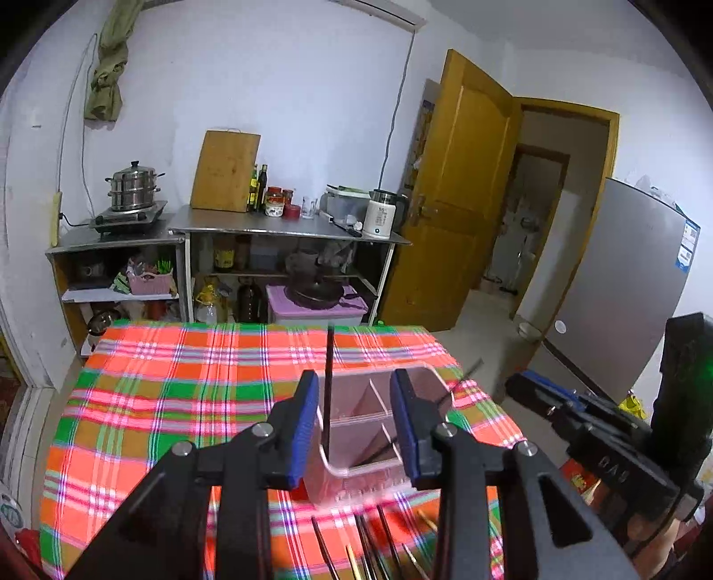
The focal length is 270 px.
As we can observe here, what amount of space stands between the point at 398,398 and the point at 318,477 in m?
0.19

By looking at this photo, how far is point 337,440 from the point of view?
0.804 feet

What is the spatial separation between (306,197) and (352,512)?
5.076 ft

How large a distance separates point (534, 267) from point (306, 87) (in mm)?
2765

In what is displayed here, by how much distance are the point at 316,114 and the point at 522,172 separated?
292.7cm

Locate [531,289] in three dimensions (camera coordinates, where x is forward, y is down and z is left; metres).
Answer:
(2.585, -0.193, -1.995)

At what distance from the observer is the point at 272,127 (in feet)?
4.02

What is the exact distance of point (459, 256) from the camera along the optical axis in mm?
1812

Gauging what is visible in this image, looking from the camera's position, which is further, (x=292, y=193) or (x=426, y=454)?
(x=292, y=193)

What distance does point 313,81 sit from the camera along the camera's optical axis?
115.5cm

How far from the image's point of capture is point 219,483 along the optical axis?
61 millimetres

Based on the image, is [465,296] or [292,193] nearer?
[292,193]

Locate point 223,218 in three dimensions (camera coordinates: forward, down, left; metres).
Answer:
(1.158, -0.420, 0.612)

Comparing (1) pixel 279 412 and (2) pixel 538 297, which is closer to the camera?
(1) pixel 279 412

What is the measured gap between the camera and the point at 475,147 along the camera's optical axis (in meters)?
1.39

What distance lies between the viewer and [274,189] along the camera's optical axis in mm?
1391

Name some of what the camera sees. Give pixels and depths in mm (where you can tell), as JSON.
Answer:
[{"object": "steamer pot", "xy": [132, 188], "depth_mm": 817}, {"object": "kettle", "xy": [381, 219], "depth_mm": 1298}, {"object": "wooden door", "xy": [464, 201], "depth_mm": 1571}, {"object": "plaid cloth", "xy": [170, 402], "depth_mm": 311}, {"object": "cutting board", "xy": [225, 172], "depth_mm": 1210}, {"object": "black chopstick", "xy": [329, 384]}]

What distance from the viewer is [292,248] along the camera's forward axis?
5.122 feet
